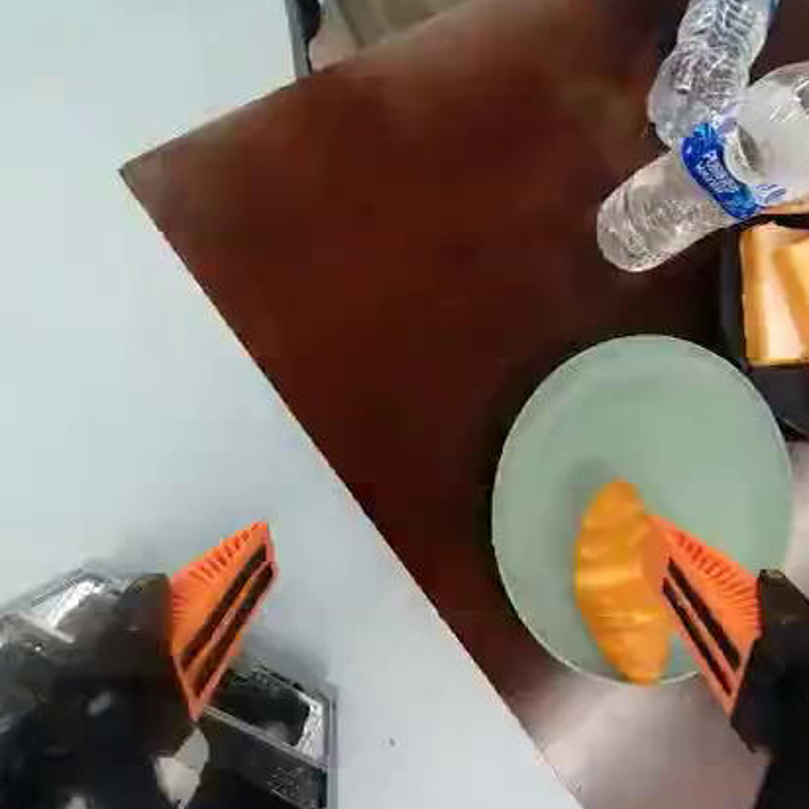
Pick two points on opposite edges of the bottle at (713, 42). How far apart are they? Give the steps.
Real size ≈ 6.0 cm
Endpoints: (679, 27), (753, 59)
Size in pixels = sqrt((753 - 679)^2 + (59 - 27)^2) = 81 px
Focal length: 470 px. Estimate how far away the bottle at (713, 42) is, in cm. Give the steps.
Distance = focal length * real size / size in pixels = 470 * 6.0 / 81 = 34.8 cm
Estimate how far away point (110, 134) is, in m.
0.94
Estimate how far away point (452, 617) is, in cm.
33.0
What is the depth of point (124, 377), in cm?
94.6
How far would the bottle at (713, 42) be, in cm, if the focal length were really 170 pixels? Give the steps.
Distance = focal length * real size / size in pixels = 170 * 6.0 / 81 = 12.6 cm
